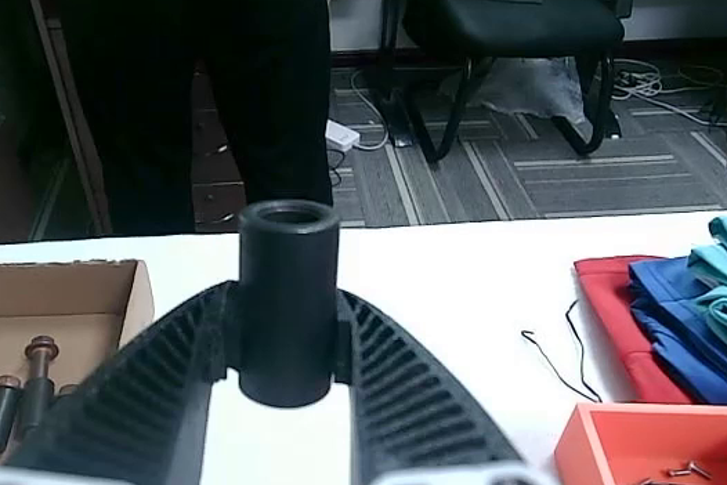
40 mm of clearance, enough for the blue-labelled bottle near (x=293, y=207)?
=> Can't see any blue-labelled bottle
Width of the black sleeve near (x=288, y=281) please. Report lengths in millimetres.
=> Around 21 mm
